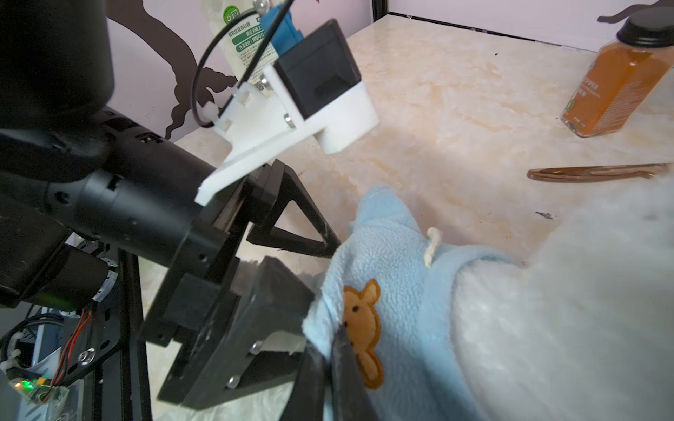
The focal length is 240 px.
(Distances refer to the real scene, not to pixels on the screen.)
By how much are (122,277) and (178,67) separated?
401 mm

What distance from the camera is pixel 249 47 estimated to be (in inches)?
15.98

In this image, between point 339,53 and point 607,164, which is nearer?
point 339,53

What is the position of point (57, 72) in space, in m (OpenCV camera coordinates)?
(-0.086, -0.038, 0.075)

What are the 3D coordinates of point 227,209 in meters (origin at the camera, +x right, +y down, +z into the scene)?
(-0.049, 0.004, 0.116)

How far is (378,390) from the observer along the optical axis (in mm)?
90

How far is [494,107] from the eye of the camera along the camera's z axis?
0.340m

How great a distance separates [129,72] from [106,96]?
50.1cm

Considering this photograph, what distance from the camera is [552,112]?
0.311 meters

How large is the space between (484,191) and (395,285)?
8.73 inches

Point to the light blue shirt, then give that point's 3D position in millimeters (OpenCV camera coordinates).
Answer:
[394, 262], at (33, 29, 116)

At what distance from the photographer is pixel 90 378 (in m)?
0.250

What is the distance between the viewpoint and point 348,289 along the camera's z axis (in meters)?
0.105

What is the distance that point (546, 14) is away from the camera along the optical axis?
0.407 metres

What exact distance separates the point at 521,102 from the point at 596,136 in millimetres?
92

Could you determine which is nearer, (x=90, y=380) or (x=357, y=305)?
(x=357, y=305)

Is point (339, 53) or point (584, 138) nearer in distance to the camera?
point (339, 53)

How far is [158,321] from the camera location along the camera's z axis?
0.101m
